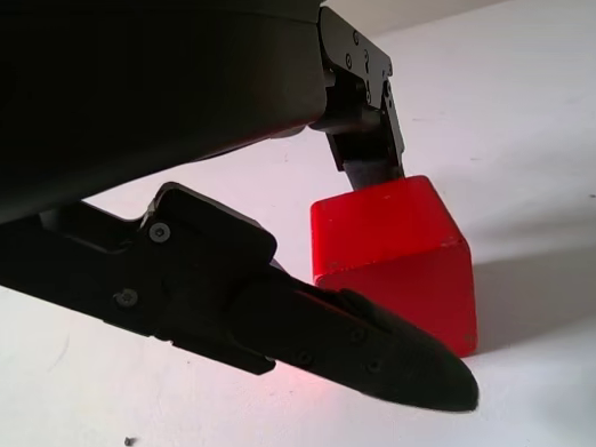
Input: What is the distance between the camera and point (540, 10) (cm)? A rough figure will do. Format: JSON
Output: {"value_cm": 45}
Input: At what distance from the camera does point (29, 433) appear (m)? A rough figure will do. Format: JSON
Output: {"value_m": 0.18}
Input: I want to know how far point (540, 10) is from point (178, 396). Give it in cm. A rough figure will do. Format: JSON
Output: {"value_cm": 49}
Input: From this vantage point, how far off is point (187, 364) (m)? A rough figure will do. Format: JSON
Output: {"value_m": 0.19}
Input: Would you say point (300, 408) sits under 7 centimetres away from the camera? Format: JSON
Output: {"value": false}
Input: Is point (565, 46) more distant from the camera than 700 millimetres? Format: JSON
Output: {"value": false}
